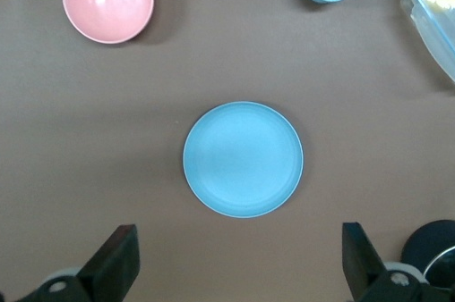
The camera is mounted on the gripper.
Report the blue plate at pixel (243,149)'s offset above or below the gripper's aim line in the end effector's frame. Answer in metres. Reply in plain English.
You'd move 0.071 m down.
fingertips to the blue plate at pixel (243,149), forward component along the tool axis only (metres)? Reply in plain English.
Around 0.425 m to go.
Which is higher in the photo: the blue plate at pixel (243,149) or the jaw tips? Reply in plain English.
The blue plate at pixel (243,149) is higher in the photo.
